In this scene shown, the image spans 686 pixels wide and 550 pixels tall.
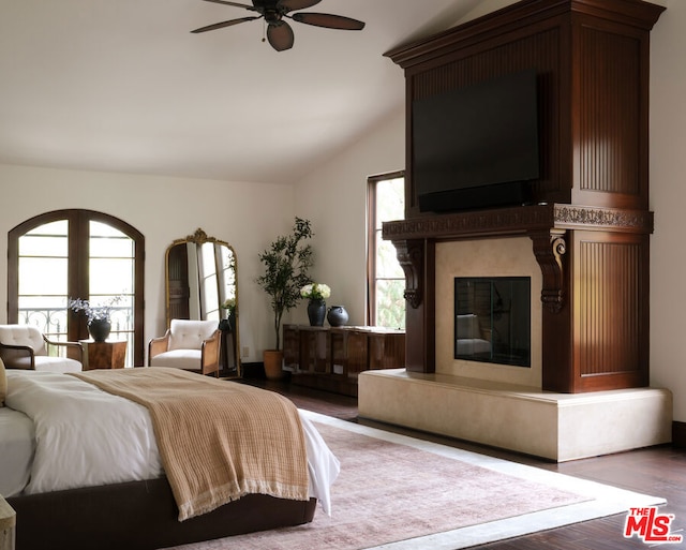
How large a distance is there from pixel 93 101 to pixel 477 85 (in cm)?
338

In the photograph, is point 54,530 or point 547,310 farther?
point 547,310

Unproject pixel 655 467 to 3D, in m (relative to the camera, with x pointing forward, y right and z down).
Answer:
(5.11, 1.92, 1.18)

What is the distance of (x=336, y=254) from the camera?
30.7 ft

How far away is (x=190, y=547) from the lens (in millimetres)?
3484

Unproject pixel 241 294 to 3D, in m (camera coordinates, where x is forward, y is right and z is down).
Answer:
(9.84, -1.20, 0.23)

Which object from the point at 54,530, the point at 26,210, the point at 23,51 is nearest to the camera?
the point at 54,530

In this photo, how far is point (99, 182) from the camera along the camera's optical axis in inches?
352

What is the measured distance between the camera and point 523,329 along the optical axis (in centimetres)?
611

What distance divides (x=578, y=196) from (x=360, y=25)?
6.03 ft

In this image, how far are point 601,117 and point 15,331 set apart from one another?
5.47 metres

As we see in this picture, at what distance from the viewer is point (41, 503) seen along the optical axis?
3.18 meters

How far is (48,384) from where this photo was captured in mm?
4051

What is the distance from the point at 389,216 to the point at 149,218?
2.69 metres

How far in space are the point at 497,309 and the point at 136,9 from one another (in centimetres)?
346

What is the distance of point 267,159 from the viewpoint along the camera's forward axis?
930 cm

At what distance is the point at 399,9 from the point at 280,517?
432 centimetres

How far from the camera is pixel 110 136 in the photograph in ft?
26.6

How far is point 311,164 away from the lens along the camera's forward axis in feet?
31.7

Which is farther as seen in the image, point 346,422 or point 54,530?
point 346,422

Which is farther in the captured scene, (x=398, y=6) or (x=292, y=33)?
(x=398, y=6)

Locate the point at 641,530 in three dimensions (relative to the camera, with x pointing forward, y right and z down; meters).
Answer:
(3.82, 1.37, 1.17)

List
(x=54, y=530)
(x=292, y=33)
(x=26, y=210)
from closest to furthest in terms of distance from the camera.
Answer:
(x=54, y=530) → (x=292, y=33) → (x=26, y=210)
